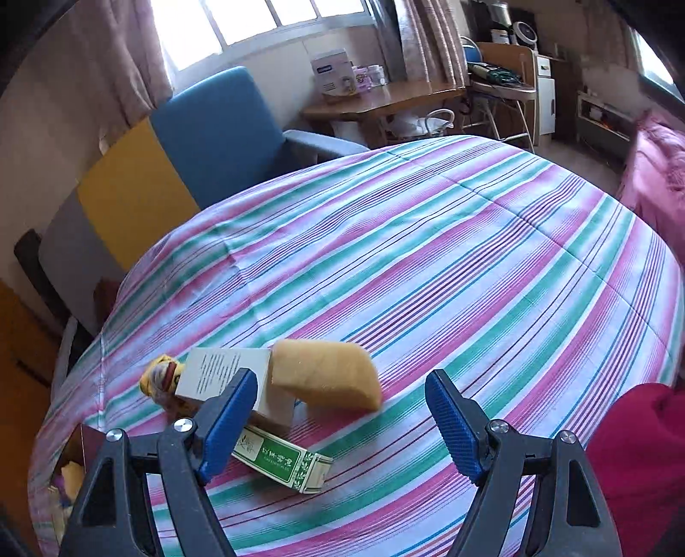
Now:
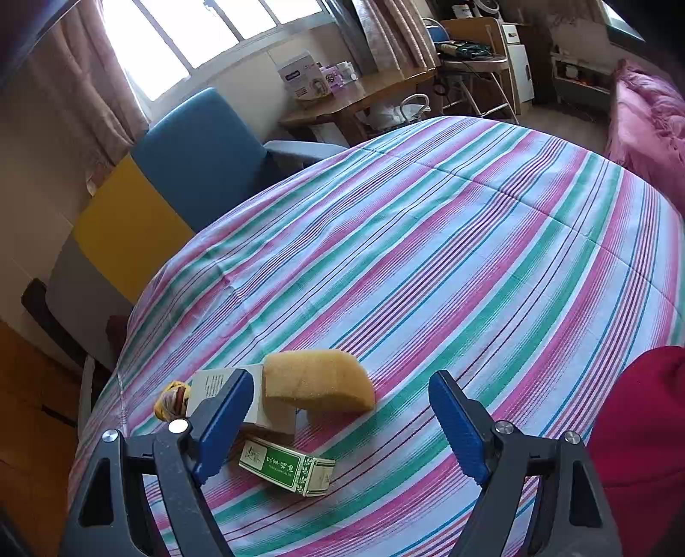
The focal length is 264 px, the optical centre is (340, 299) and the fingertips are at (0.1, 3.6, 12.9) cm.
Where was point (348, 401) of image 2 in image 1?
[358, 399]
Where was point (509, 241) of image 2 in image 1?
[524, 265]
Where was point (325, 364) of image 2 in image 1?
[343, 358]
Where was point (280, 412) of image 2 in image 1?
[279, 402]
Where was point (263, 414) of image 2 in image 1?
[265, 402]
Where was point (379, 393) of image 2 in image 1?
[386, 394]
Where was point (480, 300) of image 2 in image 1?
[492, 316]
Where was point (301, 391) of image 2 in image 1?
[313, 382]
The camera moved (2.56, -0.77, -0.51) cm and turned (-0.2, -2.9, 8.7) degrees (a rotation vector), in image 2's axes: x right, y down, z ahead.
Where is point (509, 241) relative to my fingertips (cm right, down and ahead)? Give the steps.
Match in image 1: (524, 265)
Lens distortion: too large to triangulate
Depth ≈ 21.6 cm
Right of the camera ≈ 16.6 cm
Down from the camera ≈ -5.7 cm
From the fingertips = (right, down, depth) − fingertips = (16.6, -5.7, 21.6) − (0.1, 3.6, 12.9) = (16.5, -9.3, 8.7) cm
Between the fingers? no
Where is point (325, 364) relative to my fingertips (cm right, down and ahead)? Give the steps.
Match in image 1: (343, 358)
Lens distortion: small
Without the rotation = (343, 358) rotated by (0.2, 2.9, -8.7) degrees = (365, 355)
Disparity in x = 365 − 325 = 40 px
Pixels from centre = 365 − 340 = 25 px
Depth = (focal length × move right − pixels from centre × move ahead) / disparity = (264 × 2.56 − 25 × (-0.51)) / 40 = (675.84 − (-12.75)) / 40 = 688.59 / 40 = 17.2 cm
Right of the camera ≈ -1.0 cm
Down from the camera ≈ 4.4 cm
From the fingertips = (right, down, depth) − fingertips = (-1.0, 4.4, 17.2) − (0.1, 3.6, 12.9) = (-1.1, 0.8, 4.3) cm
Between the fingers? no
